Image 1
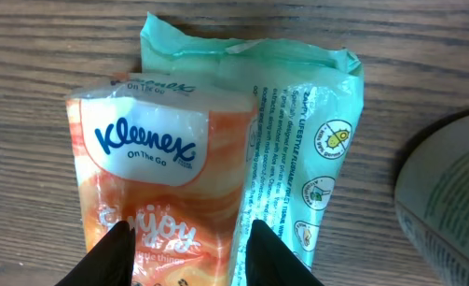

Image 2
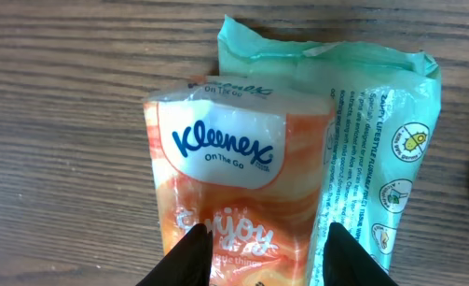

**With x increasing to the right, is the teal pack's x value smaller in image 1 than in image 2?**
yes

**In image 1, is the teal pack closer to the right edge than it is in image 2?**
no

